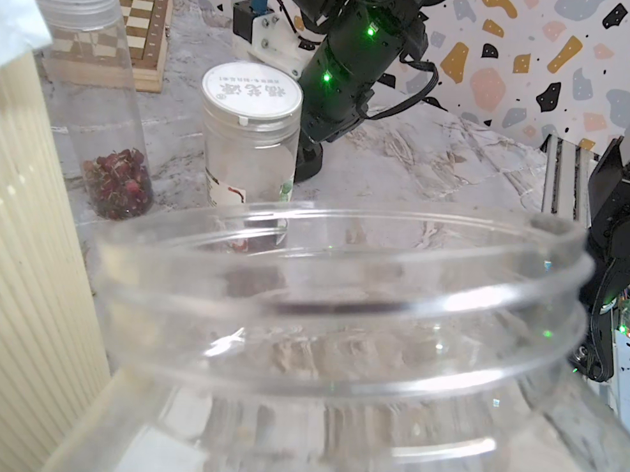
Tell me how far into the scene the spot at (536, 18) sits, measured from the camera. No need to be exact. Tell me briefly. Estimated at 59 cm.
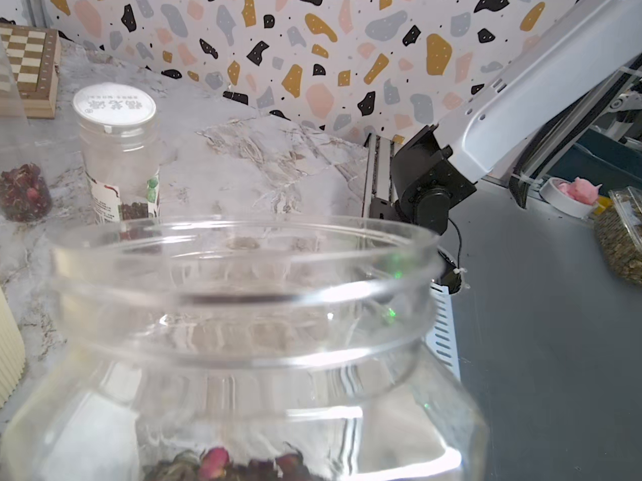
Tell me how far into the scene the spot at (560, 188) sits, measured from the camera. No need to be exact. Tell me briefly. Estimated at 77 cm.
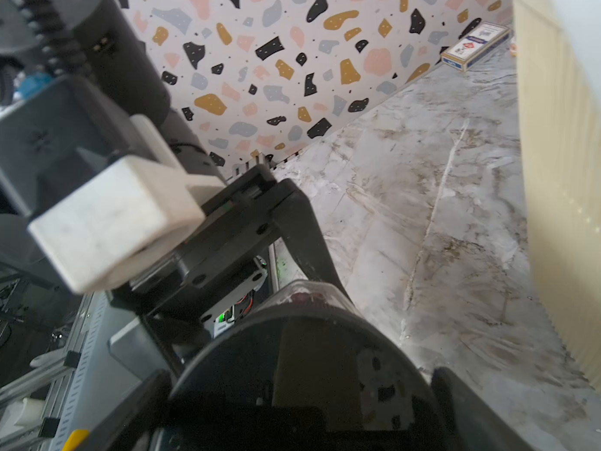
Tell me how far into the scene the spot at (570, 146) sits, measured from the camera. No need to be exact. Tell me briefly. Estimated at 12 cm.
